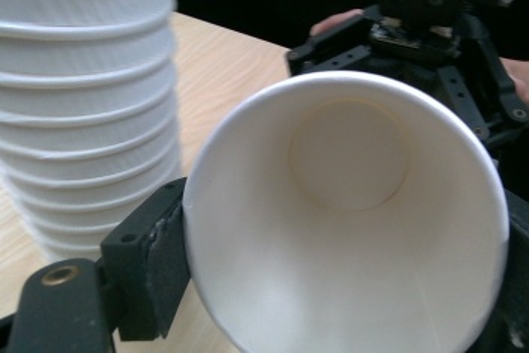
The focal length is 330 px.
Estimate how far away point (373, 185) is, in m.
0.133
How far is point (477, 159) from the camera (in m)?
0.065
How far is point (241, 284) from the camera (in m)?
0.089
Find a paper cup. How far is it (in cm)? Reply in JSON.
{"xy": [346, 223], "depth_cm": 13.2}
